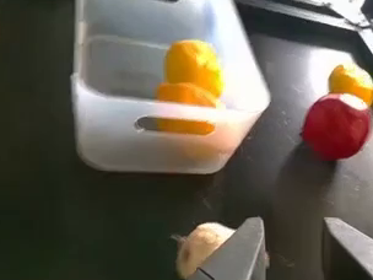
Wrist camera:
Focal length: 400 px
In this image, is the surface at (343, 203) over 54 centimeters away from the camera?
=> no
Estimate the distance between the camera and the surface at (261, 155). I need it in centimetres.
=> 38.6 centimeters
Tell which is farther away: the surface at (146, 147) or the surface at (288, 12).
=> the surface at (288, 12)
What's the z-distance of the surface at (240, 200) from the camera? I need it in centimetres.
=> 34.0 centimeters
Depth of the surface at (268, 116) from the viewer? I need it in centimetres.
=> 43.0 centimeters
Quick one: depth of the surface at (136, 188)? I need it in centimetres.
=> 32.5 centimeters
